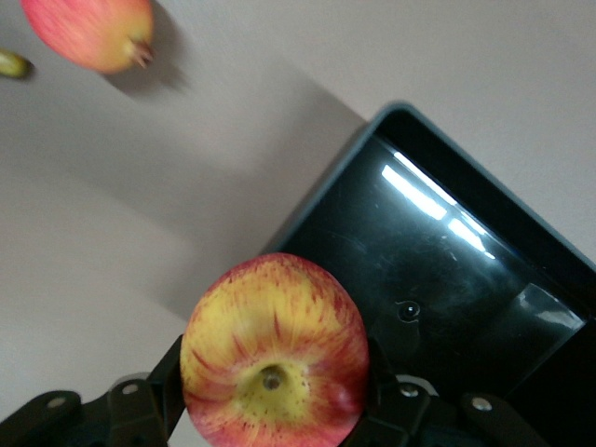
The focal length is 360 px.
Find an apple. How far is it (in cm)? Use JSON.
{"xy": [272, 363], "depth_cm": 12.5}
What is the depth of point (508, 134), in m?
0.311
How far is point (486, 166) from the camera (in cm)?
31.9
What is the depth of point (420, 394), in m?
0.108
